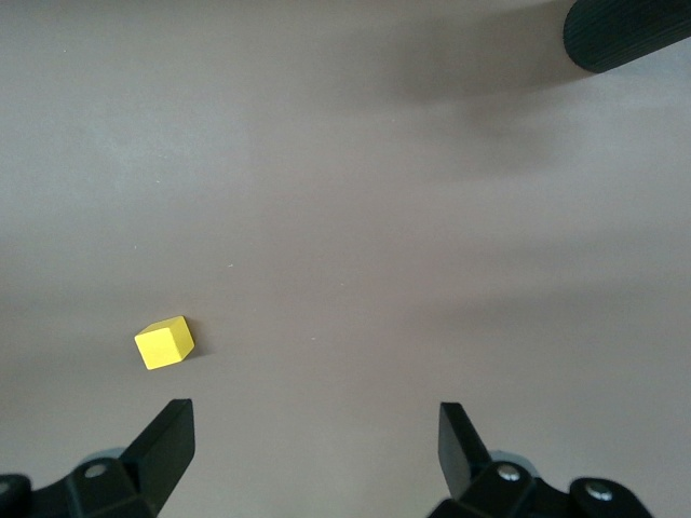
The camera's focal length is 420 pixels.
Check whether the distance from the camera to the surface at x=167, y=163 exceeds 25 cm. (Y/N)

Y

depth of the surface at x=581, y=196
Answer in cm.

54.6 cm

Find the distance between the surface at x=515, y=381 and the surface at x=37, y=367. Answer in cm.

69.0 cm

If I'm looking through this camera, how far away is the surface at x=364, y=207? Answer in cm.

55.1 cm

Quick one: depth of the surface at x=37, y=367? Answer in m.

0.598 m

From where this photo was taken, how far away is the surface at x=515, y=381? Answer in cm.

59.7 cm

